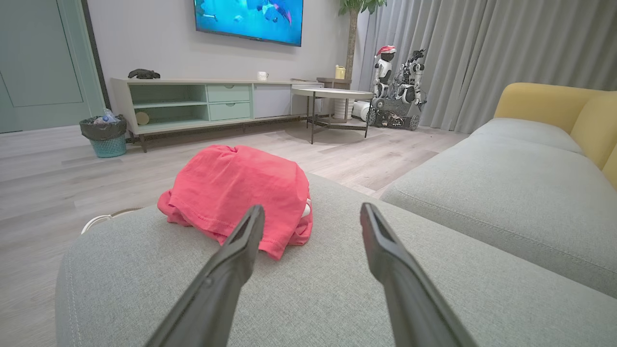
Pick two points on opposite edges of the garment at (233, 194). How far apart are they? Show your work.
True span ~ 21.5 cm
Edges: (177, 175), (312, 221)
Span in pixels = sqrt((312 - 177)**2 + (221 - 175)**2) = 143 px
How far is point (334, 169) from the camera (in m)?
1.661
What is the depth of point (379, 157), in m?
1.979
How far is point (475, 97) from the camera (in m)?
3.009
